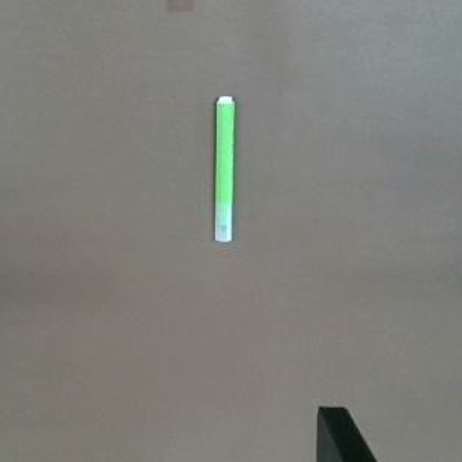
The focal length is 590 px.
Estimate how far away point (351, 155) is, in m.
0.543
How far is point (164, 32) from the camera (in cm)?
51.1
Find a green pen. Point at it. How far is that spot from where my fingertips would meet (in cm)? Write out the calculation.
Where the fingertips would meet: pixel (147, 419), depth ≈ 16.4 cm
Green pen: pixel (224, 106), depth ≈ 51.9 cm
Ahead = object depth - fingertip depth = 51.9 - 16.4 = 35.5 cm
Right of the fingertips ≈ 4.7 cm
Down from the fingertips ≈ -14.5 cm
Straight-line distance = sqrt(ahead^2 + right^2 + down^2) = sqrt(35.5^2 + 4.7^2 + (-14.5)^2) = 38.6 cm
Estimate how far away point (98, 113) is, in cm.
52.0
